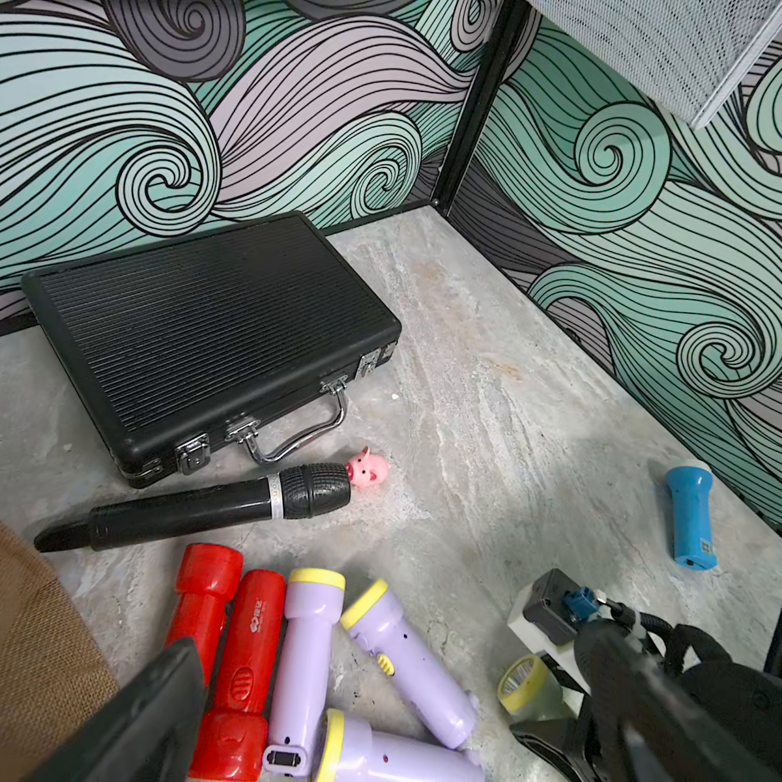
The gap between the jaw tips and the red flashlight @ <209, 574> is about 27 cm.
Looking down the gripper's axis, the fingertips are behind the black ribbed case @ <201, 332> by 32 cm.
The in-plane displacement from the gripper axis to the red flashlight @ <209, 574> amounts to 14 cm left and 17 cm down.
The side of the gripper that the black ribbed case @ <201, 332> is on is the left.
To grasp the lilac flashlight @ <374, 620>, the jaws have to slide left.
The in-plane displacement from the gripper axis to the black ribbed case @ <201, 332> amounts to 18 cm left and 4 cm down.
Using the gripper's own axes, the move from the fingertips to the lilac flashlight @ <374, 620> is 2 cm left, 21 cm down and 17 cm forward.
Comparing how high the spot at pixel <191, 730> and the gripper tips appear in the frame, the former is lower.
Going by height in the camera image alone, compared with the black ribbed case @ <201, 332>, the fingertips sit lower.
